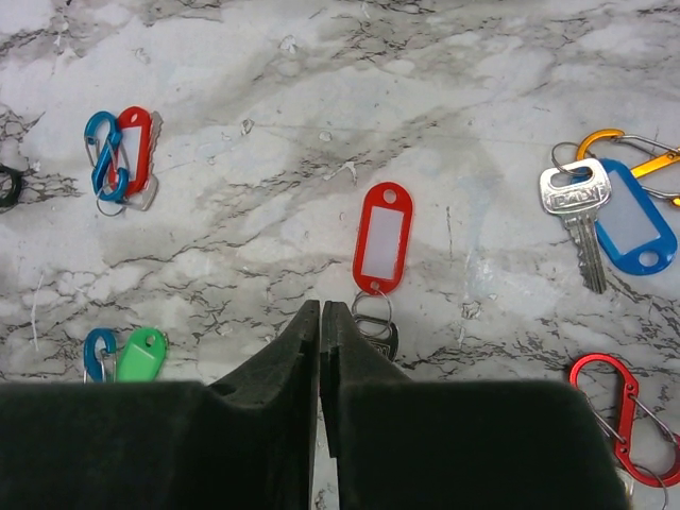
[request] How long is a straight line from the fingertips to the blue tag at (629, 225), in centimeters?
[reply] 12.2
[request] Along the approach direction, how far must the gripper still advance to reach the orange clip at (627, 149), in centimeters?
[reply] 5.6
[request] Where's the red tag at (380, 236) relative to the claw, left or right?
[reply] right
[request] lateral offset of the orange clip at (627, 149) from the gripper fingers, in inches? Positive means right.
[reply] +4.8
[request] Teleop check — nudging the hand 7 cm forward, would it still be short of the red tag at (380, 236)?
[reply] no
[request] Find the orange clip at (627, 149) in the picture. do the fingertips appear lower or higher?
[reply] lower
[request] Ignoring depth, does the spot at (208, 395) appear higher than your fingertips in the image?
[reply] no
